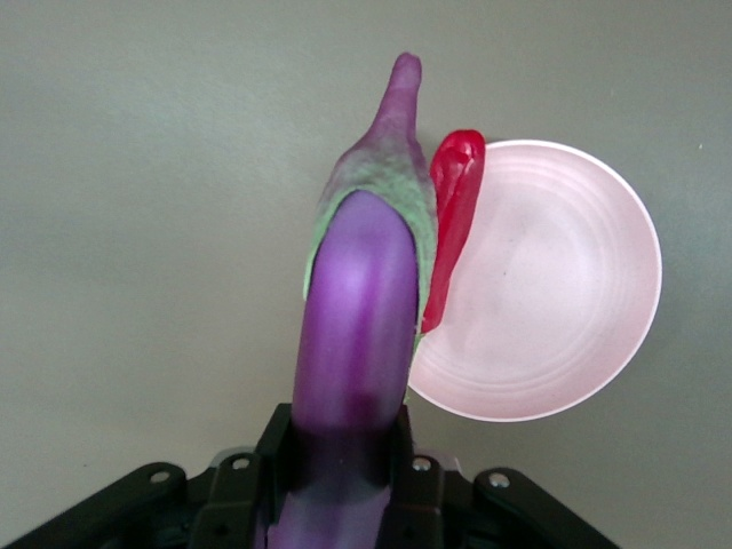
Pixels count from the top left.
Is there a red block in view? no
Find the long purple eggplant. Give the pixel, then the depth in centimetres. x=356, y=310, 11.0 centimeters
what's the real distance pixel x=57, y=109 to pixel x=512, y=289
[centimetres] 34.3
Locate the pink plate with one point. x=549, y=287
